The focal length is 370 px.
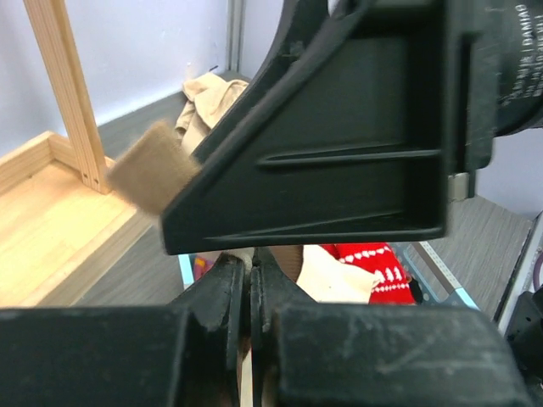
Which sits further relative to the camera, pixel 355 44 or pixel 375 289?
pixel 375 289

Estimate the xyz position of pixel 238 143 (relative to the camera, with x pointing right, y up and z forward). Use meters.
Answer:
(-0.009, 0.016, 0.099)

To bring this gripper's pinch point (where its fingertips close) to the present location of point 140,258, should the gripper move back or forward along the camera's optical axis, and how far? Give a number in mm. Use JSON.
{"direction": "forward", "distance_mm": 338}

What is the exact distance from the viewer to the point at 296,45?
14.6cm

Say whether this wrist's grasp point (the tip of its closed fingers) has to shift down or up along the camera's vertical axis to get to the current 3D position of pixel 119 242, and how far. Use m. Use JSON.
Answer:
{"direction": "down", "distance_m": 0.033}

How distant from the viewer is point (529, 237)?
24.66 inches

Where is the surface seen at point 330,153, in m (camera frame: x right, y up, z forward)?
(0.017, 0.014, 0.105)

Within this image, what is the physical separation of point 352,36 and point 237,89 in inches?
26.00

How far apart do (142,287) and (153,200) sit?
0.387 m

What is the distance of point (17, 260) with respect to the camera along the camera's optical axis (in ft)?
1.489

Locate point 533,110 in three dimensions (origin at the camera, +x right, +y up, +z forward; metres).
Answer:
(0.092, 0.033, 0.133)

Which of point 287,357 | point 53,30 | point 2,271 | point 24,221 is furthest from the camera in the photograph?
point 24,221

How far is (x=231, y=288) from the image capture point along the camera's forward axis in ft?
0.308

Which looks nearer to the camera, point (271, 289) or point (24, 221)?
point (271, 289)

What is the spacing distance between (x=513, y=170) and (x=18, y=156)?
0.811 metres

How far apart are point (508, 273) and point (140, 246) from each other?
0.537m

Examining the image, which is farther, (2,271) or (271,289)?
(2,271)

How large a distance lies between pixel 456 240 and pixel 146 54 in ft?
2.160

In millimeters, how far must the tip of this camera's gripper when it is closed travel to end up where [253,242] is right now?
43

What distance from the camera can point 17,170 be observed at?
21.04 inches

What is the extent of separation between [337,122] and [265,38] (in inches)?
32.10

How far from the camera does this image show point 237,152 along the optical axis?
10.0cm

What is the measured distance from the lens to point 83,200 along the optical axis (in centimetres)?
54.0

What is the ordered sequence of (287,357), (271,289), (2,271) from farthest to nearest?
(2,271) → (271,289) → (287,357)

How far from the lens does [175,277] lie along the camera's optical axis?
1.553ft

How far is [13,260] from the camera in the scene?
45.3cm

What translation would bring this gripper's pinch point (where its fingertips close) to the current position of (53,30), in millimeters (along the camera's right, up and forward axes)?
(-225, 206, 232)
